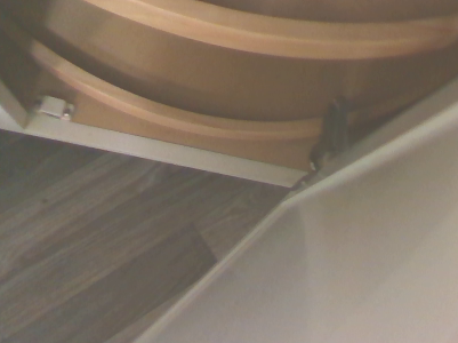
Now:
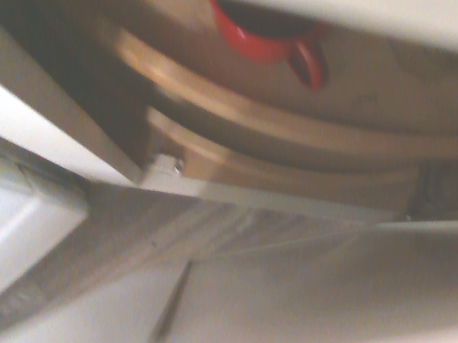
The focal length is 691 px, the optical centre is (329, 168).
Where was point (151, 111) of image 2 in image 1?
[36, 45]
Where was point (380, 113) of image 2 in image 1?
[248, 2]
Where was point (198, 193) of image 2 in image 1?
[93, 143]
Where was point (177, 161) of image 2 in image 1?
[67, 105]
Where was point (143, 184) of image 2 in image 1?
[29, 128]
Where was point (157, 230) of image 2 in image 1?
[48, 186]
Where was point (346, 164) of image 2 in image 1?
[249, 114]
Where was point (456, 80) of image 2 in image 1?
out of view
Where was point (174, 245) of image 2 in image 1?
[67, 202]
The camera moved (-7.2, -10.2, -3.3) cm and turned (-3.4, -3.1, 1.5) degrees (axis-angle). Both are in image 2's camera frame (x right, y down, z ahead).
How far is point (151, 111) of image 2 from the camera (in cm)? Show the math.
Match in image 1: (36, 45)
Lens distortion: small
Without the rotation = (36, 45) rotated by (3.4, 3.1, -1.5) degrees = (72, 12)
Parallax in y = 12 − 111 = -99 px
Pixels from centre = 12 − 168 = -156 px
Depth = (focal length × move down − pixels from centre × move ahead) ÷ parallax = (691 × (-10.2) − (-156) × (-3.3)) ÷ (-99) = (-7048.2 − 514.8) ÷ (-99) = -7563 ÷ (-99) = 76.4 cm
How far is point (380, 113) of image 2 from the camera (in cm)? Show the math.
Match in image 1: (248, 2)
Lens distortion: small
Without the rotation = (248, 2) rotated by (3.4, 3.1, -1.5) degrees = (280, -39)
Parallax in y = -39 − 113 = -152 px
Pixels from centre = -39 − 168 = -207 px
Depth = (focal length × move down − pixels from centre × move ahead) ÷ parallax = (691 × (-10.2) − (-207) × (-3.3)) ÷ (-152) = (-7048.2 − 683.1) ÷ (-152) = -7731.3 ÷ (-152) = 50.9 cm
